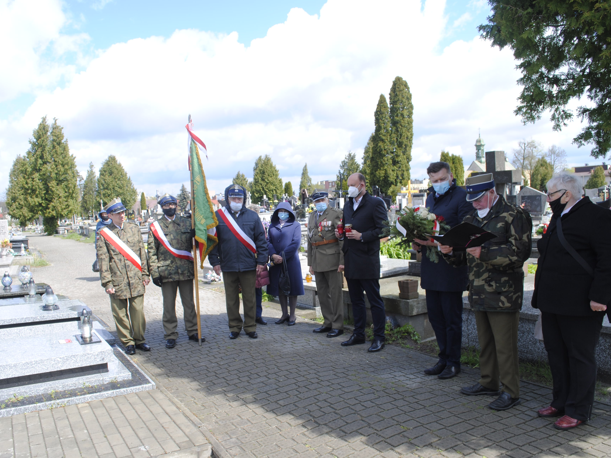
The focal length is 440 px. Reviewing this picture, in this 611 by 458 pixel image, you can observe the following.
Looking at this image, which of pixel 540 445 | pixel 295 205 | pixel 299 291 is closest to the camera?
pixel 540 445

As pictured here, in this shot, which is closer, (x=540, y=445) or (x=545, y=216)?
(x=540, y=445)

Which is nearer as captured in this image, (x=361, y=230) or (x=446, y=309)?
(x=446, y=309)

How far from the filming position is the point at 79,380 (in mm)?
4511

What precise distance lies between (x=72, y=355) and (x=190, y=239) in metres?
2.28

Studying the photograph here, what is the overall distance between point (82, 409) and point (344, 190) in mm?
40499

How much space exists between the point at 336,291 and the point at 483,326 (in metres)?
2.67

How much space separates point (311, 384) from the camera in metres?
4.58

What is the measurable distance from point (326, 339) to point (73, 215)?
2337 inches

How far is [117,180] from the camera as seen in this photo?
2169 inches

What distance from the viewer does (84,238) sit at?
35.2 meters

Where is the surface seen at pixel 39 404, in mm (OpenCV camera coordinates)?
(-2510, 1656, 4059)

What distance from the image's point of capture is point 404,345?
583 cm

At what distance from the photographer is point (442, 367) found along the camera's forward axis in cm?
472

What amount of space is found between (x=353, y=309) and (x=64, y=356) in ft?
11.6

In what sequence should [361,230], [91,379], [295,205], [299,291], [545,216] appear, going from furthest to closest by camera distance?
[295,205] → [545,216] → [299,291] → [361,230] → [91,379]

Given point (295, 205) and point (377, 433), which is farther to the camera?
point (295, 205)

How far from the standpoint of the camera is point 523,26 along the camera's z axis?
440 centimetres

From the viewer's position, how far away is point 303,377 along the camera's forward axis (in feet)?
15.8

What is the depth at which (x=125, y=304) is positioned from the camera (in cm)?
599

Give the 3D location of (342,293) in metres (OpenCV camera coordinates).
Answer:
(0.57, 1.00, 6.73)

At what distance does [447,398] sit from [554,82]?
3.48m

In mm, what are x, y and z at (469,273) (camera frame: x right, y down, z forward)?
(1531, 421, 4093)
